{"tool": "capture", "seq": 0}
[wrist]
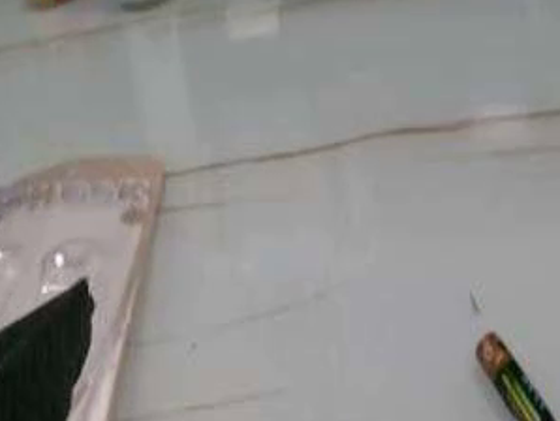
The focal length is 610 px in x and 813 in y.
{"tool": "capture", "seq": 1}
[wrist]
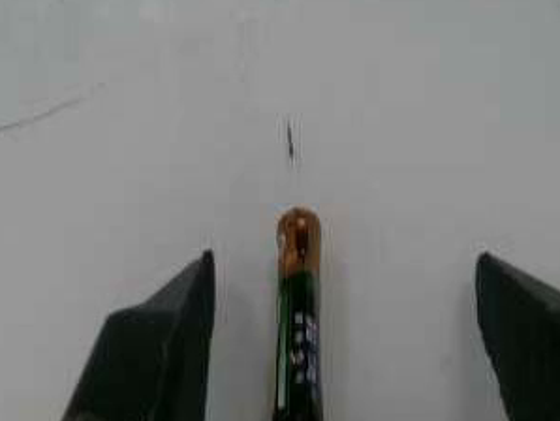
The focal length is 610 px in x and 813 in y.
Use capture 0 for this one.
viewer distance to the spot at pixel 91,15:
23 inches.
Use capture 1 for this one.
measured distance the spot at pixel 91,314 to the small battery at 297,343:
2 inches.
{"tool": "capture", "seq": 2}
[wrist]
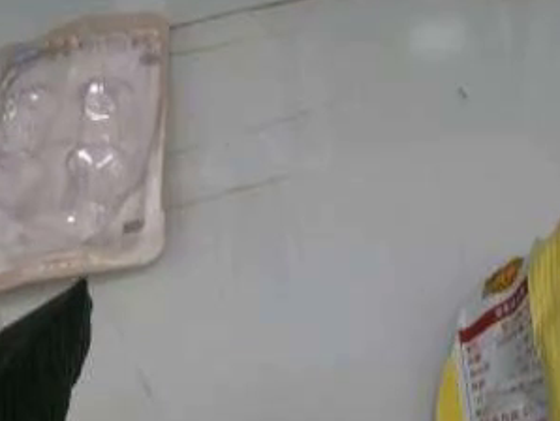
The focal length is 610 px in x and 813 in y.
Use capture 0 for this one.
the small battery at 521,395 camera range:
8 inches.
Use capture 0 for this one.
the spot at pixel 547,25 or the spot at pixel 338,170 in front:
The spot at pixel 338,170.
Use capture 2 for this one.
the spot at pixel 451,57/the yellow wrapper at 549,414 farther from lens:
The spot at pixel 451,57.
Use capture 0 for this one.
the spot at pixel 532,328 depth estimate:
9 inches.
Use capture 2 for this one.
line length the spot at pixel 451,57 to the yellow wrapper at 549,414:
8 inches.
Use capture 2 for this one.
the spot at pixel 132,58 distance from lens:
15 inches.
